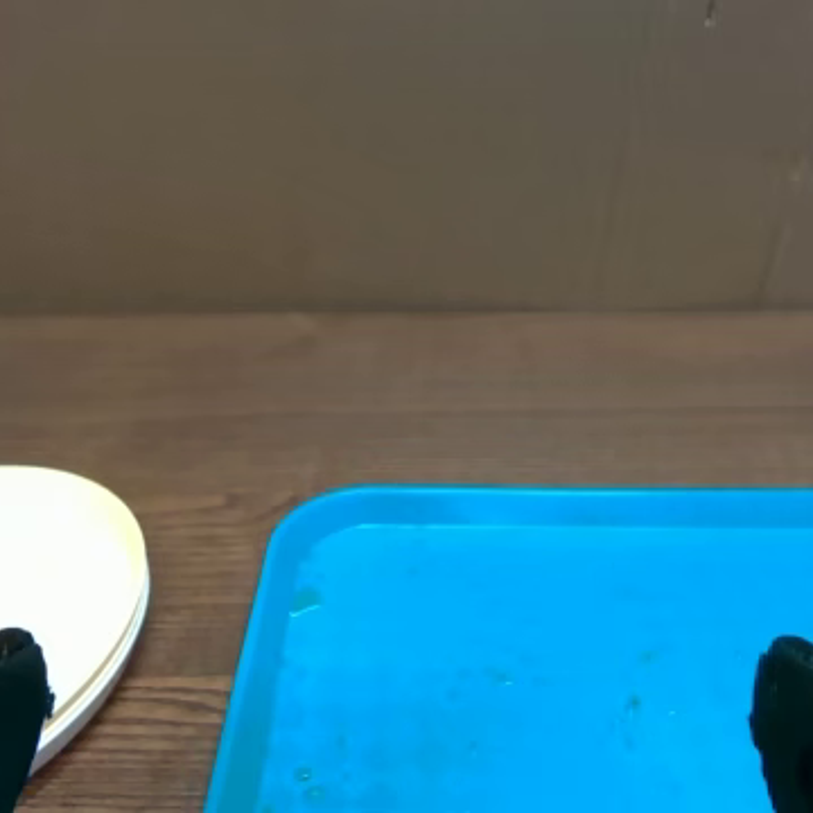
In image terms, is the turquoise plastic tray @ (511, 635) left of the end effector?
no
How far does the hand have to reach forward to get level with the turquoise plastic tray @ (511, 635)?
6.6 in
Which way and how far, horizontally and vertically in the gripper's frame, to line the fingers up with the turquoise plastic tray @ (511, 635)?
right 1.8 in; down 6.0 in
